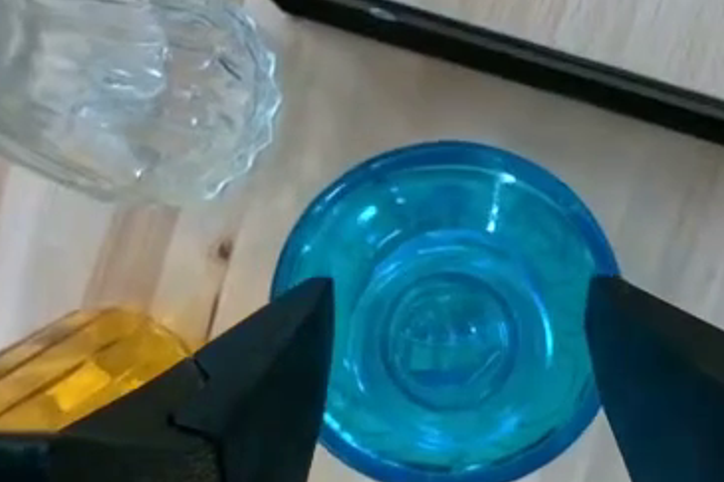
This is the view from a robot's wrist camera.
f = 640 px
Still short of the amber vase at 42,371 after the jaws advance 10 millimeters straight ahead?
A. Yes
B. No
A
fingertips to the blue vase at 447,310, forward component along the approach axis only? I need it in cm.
1.2 centimeters
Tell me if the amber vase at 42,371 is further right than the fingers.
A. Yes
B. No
B
